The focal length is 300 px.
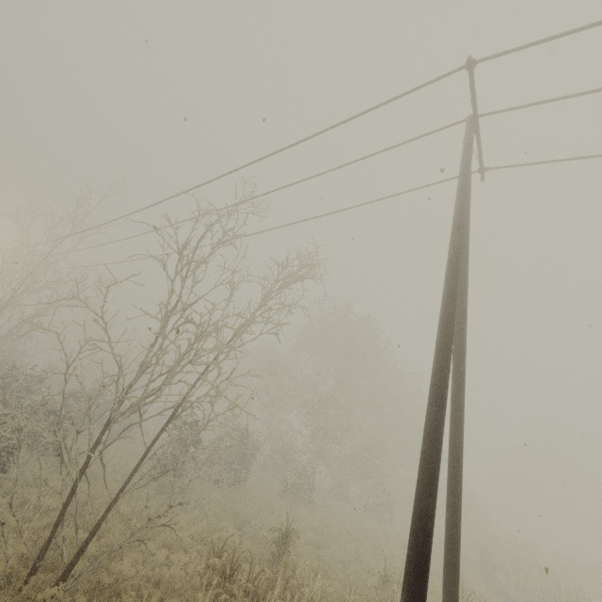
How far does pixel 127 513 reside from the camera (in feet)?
36.7

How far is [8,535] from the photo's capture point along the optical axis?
783 cm

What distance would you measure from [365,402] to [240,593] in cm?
2602

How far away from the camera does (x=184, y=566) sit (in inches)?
348

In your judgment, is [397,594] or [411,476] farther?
[411,476]

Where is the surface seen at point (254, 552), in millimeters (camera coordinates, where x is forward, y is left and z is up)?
(10492, 1623, -8771)

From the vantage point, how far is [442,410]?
13.7ft

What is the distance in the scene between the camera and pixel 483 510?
3161cm

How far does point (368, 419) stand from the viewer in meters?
28.8

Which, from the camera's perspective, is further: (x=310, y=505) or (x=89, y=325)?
(x=89, y=325)

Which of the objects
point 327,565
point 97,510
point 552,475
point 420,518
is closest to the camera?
point 420,518

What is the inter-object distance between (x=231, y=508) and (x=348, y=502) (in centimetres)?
1386

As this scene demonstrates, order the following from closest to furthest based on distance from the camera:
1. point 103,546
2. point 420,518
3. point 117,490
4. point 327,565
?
point 420,518 → point 103,546 → point 327,565 → point 117,490

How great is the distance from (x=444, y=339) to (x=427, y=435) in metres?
1.44

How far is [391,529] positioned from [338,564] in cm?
946

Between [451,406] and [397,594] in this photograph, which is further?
[397,594]

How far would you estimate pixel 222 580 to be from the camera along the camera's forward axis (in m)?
6.96

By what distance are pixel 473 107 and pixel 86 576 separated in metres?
13.4

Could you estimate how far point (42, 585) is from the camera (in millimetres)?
5988

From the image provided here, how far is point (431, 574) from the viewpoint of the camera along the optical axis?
14.4m
